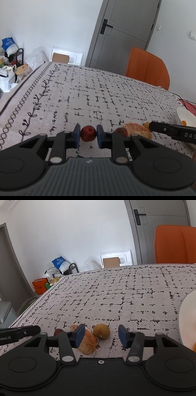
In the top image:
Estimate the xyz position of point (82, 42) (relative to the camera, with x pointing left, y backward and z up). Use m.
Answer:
(0.205, -1.461, 0.790)

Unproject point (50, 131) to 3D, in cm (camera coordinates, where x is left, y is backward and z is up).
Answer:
(7.5, -16.1, -5.3)

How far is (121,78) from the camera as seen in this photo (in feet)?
1.532

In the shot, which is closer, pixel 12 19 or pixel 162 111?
pixel 162 111

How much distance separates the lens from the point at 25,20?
42.49 inches

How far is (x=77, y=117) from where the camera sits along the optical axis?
203 mm

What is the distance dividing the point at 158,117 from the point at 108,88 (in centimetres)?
17.9

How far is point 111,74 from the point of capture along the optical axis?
1.550ft

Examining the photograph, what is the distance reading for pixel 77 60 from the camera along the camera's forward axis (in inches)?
61.88

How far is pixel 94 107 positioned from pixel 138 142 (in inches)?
6.59

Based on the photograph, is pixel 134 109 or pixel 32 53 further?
pixel 32 53

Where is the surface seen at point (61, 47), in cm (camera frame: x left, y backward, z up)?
(50.9, -144.6, 73.6)

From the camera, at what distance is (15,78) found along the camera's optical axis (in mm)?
1216

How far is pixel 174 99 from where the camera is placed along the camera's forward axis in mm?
483

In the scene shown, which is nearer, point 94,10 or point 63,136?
point 63,136

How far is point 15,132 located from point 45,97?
0.109 meters

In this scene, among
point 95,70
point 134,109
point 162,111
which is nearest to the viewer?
point 134,109

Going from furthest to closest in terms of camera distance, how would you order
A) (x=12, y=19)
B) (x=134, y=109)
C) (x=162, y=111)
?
(x=12, y=19) → (x=162, y=111) → (x=134, y=109)

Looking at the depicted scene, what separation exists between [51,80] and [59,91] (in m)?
0.054

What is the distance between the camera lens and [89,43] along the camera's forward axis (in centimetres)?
147.8

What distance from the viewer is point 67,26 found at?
4.227ft

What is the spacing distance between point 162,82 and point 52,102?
2.890 ft

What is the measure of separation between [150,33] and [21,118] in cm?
194.5
